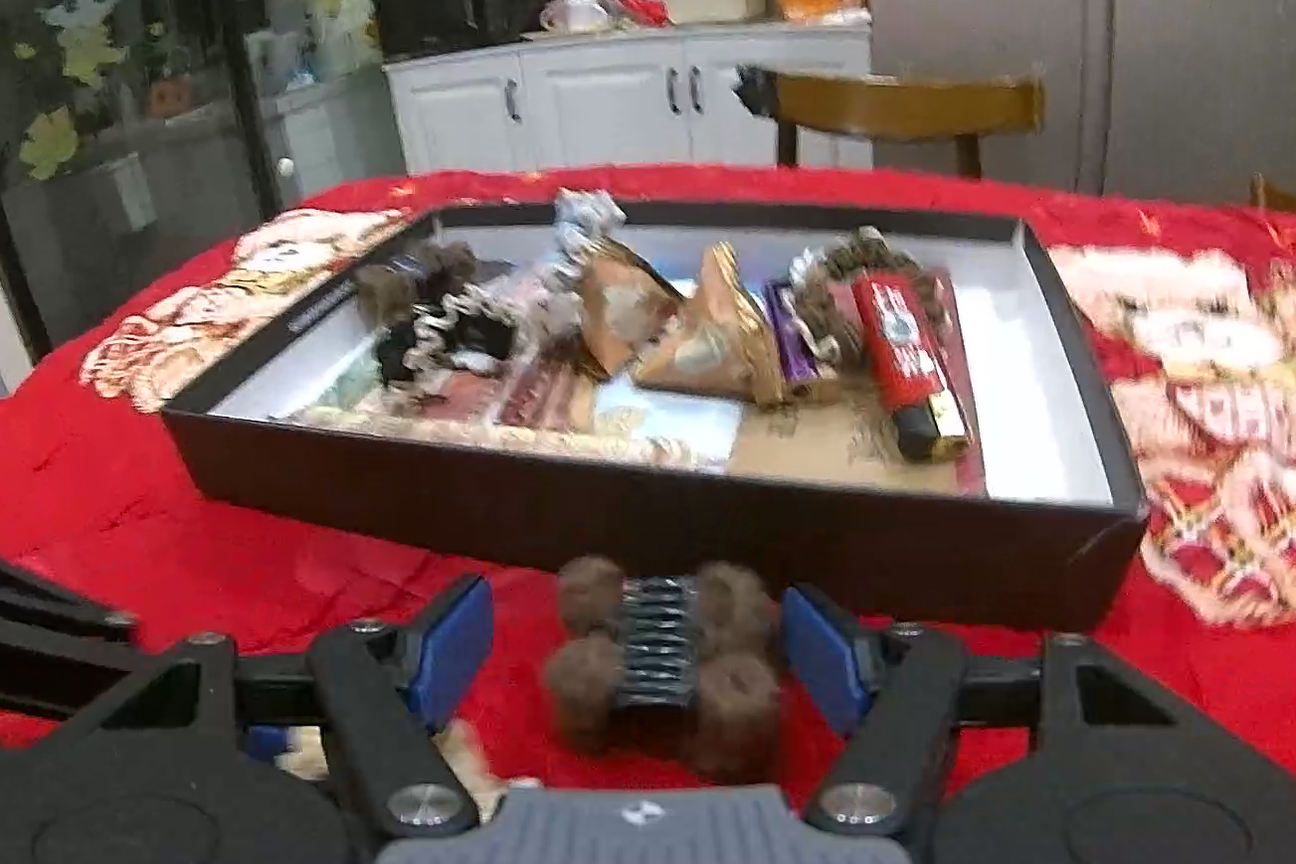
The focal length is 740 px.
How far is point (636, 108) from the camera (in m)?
1.731
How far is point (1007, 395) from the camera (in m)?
0.245
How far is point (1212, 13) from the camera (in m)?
0.860
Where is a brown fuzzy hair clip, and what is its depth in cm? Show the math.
Position in the image: (665, 666)
Edges: (546, 663), (777, 674)
Size in pixels = sqrt((777 - 546)^2 + (674 - 663)^2) = 231 px
True size: about 4.4 cm
Depth = focal length * true size / size in pixels = 740 * 4.4 / 231 = 14.1 cm
